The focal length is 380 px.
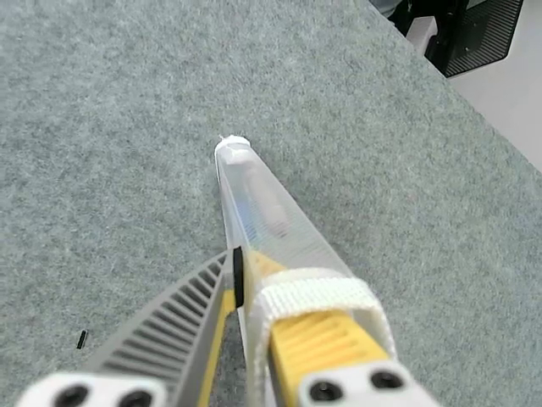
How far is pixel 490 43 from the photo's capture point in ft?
3.569

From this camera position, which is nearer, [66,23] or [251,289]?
[251,289]

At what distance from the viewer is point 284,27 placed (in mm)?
345

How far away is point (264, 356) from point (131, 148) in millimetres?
222

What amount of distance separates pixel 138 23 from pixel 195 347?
0.272 metres

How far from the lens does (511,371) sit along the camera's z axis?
1.540 feet

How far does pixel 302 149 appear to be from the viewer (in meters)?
0.349

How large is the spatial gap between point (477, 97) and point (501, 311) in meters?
0.767

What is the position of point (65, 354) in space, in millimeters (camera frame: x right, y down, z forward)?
(-133, 106, 261)

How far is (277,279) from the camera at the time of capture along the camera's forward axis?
0.357 feet

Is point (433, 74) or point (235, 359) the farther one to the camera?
point (433, 74)

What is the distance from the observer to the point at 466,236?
1.445ft

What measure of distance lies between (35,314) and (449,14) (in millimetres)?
1366

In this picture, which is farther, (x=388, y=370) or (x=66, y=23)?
(x=66, y=23)

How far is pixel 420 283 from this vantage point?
407 millimetres

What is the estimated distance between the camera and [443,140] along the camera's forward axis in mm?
430

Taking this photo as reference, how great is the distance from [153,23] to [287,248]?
9.43 inches

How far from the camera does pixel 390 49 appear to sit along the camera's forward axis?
1.314 feet

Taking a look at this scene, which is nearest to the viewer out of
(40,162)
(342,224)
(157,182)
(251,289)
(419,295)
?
(251,289)

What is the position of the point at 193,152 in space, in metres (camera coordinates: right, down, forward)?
(-0.054, -0.037, 0.305)

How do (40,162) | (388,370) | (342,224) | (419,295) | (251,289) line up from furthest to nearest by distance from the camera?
(419,295), (342,224), (40,162), (251,289), (388,370)

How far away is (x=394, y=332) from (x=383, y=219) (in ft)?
0.376

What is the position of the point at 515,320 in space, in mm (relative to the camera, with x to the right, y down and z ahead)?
(312, 151, 475)
